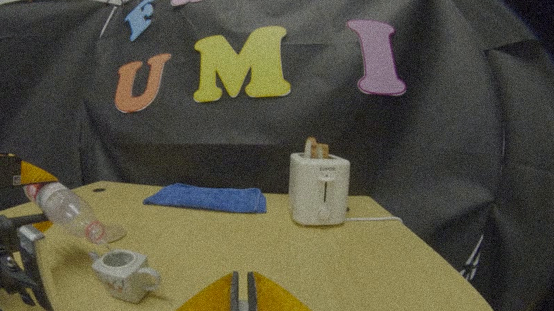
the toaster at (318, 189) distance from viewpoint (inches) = 17.8
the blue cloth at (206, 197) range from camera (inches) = 23.6
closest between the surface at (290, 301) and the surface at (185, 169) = surface at (290, 301)
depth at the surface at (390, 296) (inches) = 8.0
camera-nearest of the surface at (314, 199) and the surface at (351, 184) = surface at (314, 199)
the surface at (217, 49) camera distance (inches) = 28.6
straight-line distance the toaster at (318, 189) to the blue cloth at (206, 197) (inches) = 12.9
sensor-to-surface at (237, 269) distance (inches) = 11.2
